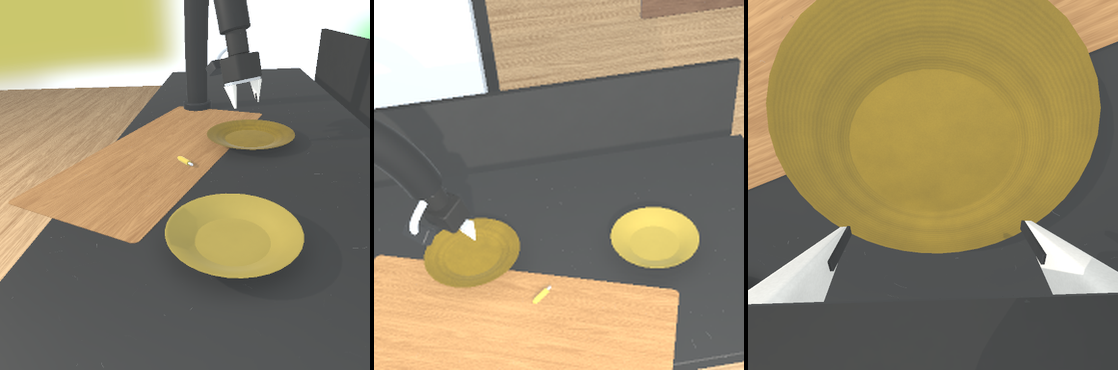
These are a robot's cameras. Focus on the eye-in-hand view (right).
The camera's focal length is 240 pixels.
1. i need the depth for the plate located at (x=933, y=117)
about 14.8 centimetres
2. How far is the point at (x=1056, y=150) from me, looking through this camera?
about 15.3 centimetres
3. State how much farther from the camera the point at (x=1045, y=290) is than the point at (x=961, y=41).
about 19.3 centimetres
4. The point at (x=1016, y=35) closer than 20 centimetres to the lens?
yes
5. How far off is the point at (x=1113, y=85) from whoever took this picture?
about 13.9 centimetres
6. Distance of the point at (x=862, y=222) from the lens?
about 20.1 centimetres
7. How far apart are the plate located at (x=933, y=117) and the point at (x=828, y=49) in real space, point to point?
about 6.5 centimetres
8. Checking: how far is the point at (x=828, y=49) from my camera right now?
about 11.5 centimetres
